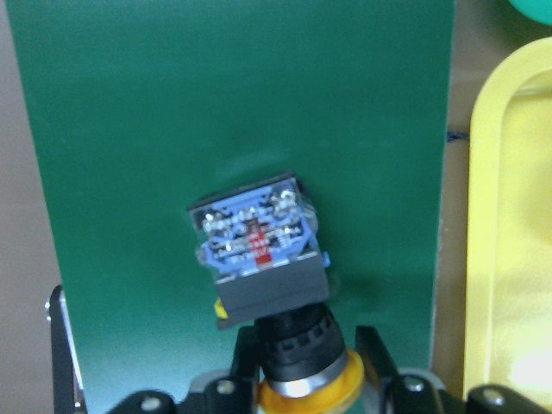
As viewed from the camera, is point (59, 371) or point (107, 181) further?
point (59, 371)

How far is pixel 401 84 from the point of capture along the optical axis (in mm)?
139

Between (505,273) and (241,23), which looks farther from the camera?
(505,273)

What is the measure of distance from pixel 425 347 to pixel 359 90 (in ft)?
0.35

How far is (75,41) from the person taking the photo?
134mm

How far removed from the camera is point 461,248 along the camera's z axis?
0.757ft

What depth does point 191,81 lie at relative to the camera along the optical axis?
0.452 ft

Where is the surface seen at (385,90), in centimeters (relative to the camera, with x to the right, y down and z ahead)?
(3.7, -4.0, 13.9)

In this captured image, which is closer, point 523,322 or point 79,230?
point 79,230

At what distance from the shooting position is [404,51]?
0.446ft

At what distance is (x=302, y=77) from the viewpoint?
138 millimetres

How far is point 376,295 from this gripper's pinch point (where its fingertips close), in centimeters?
3.6

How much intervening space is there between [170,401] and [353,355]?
0.194 ft

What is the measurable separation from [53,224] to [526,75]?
208 mm

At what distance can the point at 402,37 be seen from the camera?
0.442 ft

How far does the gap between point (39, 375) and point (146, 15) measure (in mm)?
235

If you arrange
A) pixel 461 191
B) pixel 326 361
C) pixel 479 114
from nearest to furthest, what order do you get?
1. pixel 326 361
2. pixel 479 114
3. pixel 461 191

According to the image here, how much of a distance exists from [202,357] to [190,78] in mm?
112

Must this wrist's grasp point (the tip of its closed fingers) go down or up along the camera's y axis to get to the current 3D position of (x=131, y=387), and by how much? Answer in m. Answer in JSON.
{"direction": "down", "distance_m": 0.019}

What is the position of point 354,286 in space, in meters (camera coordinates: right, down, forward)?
(0.029, 0.033, 0.159)

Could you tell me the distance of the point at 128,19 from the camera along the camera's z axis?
5.21 inches

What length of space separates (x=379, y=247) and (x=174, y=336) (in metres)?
0.09

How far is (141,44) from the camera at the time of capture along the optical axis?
134mm

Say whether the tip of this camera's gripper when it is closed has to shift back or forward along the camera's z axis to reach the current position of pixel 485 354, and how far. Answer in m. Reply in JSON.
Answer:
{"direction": "forward", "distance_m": 0.058}

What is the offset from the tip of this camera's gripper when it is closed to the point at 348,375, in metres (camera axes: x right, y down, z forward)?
(0.010, -0.007, -0.036)

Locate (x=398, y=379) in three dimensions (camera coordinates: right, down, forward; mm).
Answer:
(34, 50, 114)

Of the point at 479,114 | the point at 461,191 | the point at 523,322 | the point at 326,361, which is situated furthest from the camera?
the point at 523,322
